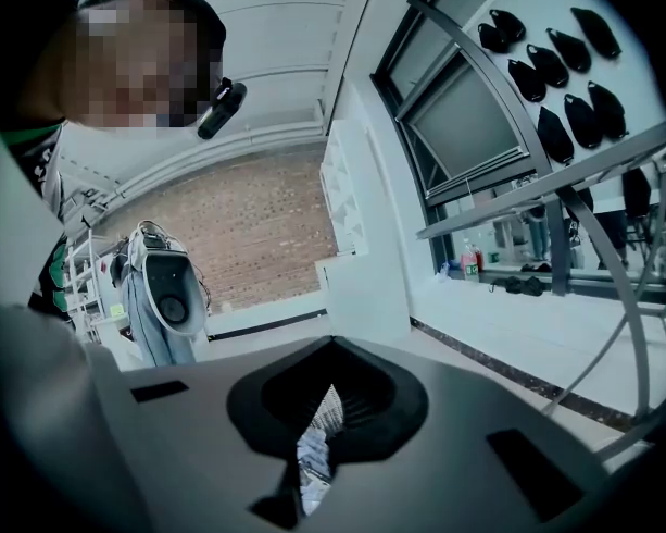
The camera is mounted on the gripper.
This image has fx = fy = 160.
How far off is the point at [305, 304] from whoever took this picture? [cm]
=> 224.9 centimetres
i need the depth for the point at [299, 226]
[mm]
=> 2195 millimetres
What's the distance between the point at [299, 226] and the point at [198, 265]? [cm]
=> 155.2 centimetres
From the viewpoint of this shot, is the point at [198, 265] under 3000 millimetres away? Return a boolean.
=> true
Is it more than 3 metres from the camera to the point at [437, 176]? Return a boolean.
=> false
